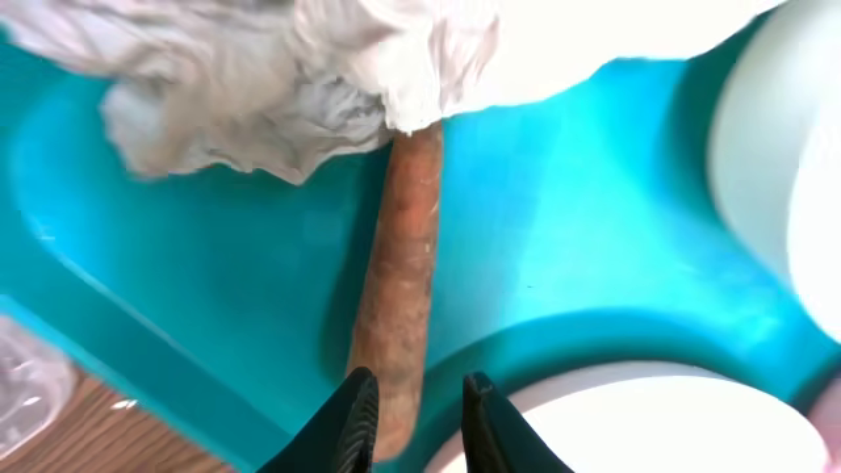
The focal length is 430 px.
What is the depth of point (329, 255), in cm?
14.5
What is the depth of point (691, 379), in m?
0.164
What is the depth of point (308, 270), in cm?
14.7
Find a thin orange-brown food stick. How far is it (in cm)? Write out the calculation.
Pixel: (401, 289)
Edges: (364, 286), (429, 294)
Size in pixels = √((429 − 364)² + (294 − 286)²) = 65 px
Real size ≈ 2.0 cm
Distance from the camera = focal length × real size / size in pixels = 430 × 2.0 / 65 = 13.2 cm
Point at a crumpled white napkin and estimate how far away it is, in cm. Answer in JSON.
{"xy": [291, 79], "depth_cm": 9.4}
